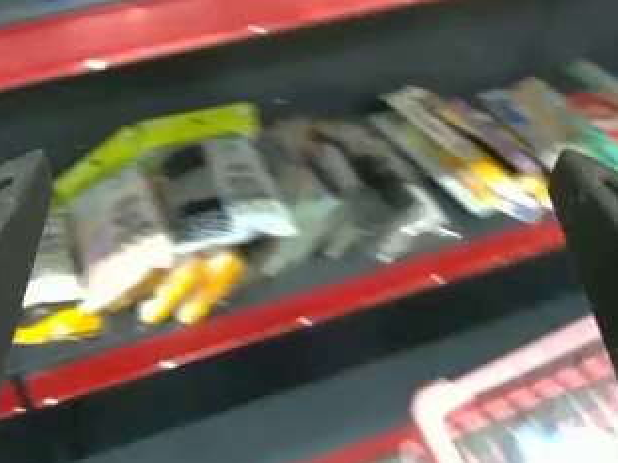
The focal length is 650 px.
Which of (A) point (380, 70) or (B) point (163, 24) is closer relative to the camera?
(B) point (163, 24)

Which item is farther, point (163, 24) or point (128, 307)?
point (128, 307)

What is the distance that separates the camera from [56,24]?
0.44 m

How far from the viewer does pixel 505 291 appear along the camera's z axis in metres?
1.29

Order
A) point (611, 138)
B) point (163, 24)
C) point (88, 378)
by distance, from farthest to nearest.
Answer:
point (611, 138) → point (88, 378) → point (163, 24)

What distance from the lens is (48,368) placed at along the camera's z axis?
73.7cm

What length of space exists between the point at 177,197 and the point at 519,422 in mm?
462

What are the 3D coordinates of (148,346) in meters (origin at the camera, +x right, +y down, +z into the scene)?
(-0.196, 0.138, 0.768)

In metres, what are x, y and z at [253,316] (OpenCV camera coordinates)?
(-0.074, 0.105, 0.800)

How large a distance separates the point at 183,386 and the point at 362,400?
12.10 inches

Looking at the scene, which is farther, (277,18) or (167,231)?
(167,231)

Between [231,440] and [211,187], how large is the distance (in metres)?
0.51

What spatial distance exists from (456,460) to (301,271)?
15.32 inches

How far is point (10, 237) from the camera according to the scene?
104 millimetres

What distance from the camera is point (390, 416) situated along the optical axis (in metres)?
1.14

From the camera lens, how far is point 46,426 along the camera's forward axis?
3.413 feet

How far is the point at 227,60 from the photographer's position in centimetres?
86.6

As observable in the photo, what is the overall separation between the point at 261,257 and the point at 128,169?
0.718 ft

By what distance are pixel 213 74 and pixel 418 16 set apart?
1.015 ft

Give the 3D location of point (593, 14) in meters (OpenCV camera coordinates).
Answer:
(0.448, -0.348, 1.083)

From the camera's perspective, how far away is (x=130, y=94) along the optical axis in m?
0.84

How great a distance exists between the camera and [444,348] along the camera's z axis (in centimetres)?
121.8

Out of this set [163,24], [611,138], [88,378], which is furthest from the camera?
[611,138]
